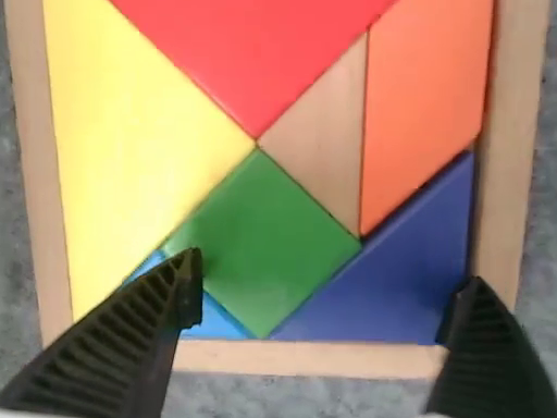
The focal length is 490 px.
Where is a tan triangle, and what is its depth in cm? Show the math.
Pixel: (319, 145)
Endpoints: (268, 130), (363, 134)
Apparent span = sqrt((363 - 268)^2 + (134 - 130)^2) = 95 px
Real span ≈ 2.3 cm
Distance from the camera = focal length * real span / apparent span = 490 * 2.3 / 95 = 11.9 cm
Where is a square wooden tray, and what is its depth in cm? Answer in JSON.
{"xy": [39, 145], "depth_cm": 13.7}
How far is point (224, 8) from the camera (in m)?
0.121
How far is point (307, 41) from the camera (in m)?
0.120
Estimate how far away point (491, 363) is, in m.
0.089
